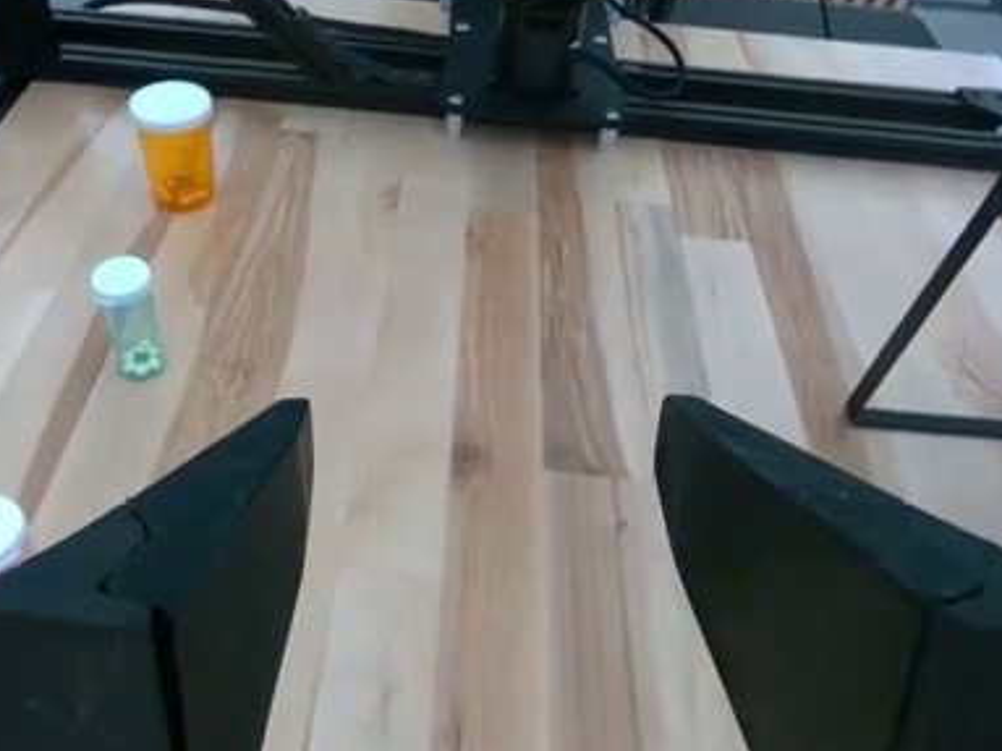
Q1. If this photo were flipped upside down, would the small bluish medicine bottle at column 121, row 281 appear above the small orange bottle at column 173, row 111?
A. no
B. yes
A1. B

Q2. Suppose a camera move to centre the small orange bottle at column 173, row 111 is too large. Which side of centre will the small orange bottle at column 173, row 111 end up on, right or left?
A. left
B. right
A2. B

